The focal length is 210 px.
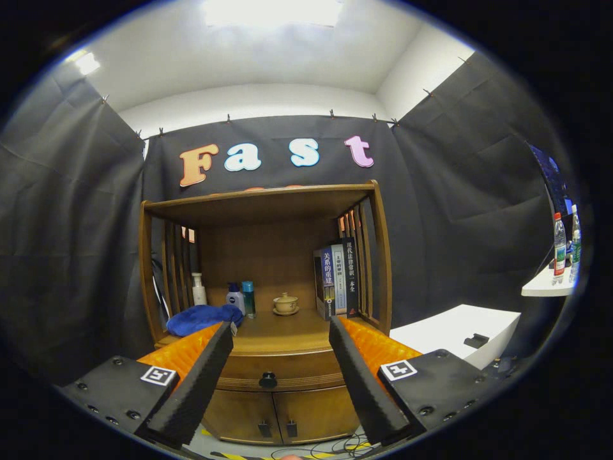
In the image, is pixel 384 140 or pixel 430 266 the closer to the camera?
pixel 430 266

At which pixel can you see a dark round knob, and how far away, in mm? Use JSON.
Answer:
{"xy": [267, 381], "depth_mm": 332}

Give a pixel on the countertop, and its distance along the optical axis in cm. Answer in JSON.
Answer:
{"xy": [280, 326], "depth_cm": 56.5}

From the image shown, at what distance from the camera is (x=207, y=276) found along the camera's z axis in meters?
0.74

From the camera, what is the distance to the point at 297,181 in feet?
4.41

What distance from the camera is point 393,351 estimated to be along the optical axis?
0.288 feet

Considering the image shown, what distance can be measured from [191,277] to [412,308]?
1375 mm

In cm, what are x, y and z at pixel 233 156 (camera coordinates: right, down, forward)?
(-50.0, -60.2, 133.4)

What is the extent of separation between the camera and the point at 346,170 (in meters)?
1.40

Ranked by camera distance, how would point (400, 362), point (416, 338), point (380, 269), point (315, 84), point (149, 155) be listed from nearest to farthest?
point (400, 362)
point (380, 269)
point (416, 338)
point (149, 155)
point (315, 84)

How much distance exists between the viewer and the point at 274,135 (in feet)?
4.64

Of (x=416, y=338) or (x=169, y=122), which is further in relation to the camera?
(x=169, y=122)

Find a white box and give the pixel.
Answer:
(458, 332)

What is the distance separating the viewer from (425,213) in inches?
54.42

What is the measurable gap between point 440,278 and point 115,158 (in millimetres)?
2387

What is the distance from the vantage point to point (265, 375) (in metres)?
0.35

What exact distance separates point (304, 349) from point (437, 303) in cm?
124.7

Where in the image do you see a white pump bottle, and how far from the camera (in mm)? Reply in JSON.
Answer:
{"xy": [198, 290], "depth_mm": 622}

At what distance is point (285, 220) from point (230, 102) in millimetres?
1774

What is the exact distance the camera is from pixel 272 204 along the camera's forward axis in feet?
1.78

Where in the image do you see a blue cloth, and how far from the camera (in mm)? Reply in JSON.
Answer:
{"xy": [203, 318], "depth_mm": 469}

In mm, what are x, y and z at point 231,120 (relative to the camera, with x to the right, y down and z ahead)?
(-577, -1047, 1418)

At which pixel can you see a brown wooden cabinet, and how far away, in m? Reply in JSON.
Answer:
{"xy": [273, 300], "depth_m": 0.693}
